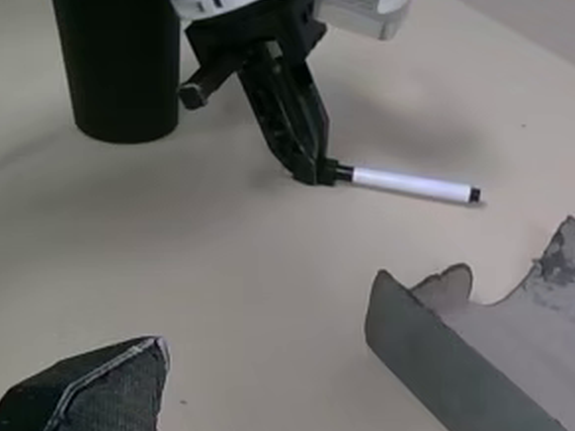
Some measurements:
Input: Is pixel x=311, y=174 less than 20in out from the lens? (yes/no)
Output: yes
Input: Estimate the camera's range to pixel x=2, y=212. Round it.
Output: 15in
Input: Need depth of pixel x=236, y=165 from the camera. Round it.
Output: 17in
